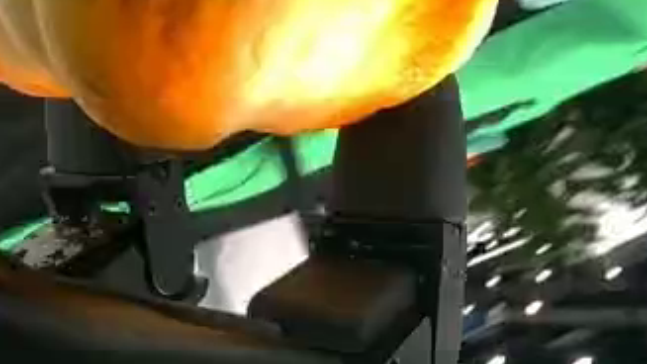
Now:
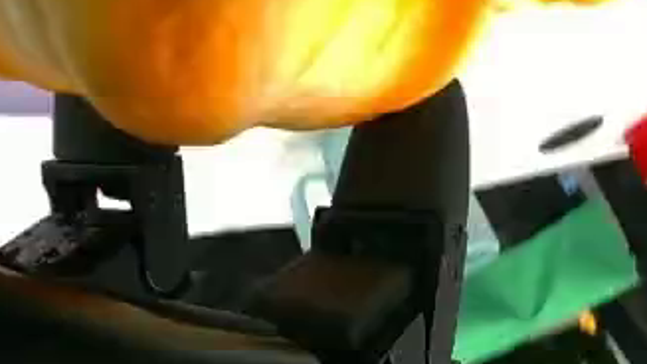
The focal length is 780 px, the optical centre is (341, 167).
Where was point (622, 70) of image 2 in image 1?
out of view
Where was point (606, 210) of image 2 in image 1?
out of view
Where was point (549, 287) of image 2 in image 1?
out of view
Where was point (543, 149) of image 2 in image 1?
out of view
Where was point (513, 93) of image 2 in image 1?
out of view
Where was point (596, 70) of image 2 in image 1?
out of view
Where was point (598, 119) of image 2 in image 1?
out of view
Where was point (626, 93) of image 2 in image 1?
out of view
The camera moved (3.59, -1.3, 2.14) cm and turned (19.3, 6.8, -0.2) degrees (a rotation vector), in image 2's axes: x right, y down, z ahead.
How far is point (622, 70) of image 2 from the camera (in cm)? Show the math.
In image 1: out of view, so can't triangulate
Depth ~ 53.0 cm
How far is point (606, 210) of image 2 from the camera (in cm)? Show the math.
In image 1: out of view, so can't triangulate
Depth ~ 111.1 cm
